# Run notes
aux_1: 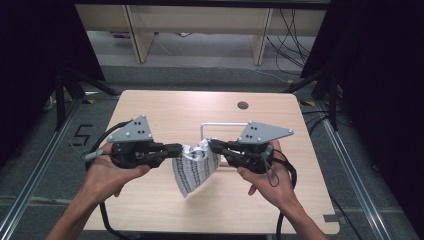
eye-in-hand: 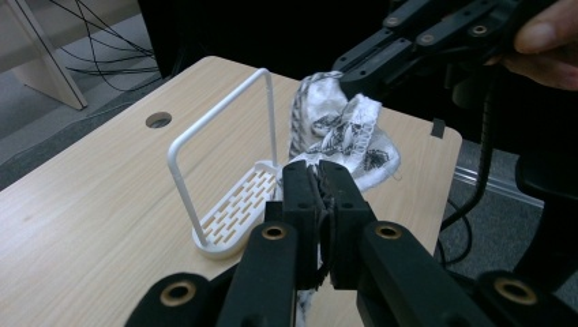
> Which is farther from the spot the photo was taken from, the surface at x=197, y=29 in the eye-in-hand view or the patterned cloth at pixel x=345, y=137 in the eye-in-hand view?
The surface at x=197, y=29 in the eye-in-hand view.
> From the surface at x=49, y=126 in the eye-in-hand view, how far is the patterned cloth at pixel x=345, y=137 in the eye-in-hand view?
Around 189 centimetres.
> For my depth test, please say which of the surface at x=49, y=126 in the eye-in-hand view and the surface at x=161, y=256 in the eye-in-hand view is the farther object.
The surface at x=49, y=126 in the eye-in-hand view.
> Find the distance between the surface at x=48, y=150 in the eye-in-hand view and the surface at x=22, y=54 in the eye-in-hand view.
Around 43 centimetres.
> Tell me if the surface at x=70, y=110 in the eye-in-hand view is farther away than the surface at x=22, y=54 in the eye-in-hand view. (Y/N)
Y.
